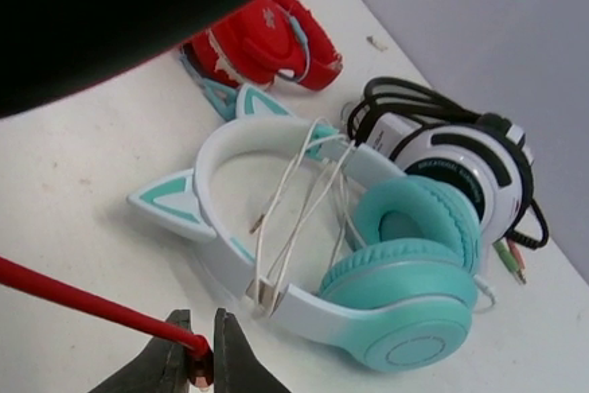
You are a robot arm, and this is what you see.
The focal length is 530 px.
[request] From the wrist camera's view, on which side of the gripper, right or left, could another object sit without sharing the red-and-black ear cup at [324, 66]'s side?
[reply] left
[request] Would the headphones at [393, 304] have a bigger row number than the red-and-black ear cup at [324, 66] in an image array where row 0 is the top?
[reply] yes
[request] Would an arrow drawn from the gripper pointing away from the headphones at [393, 304] aim to the right or left?
[reply] left
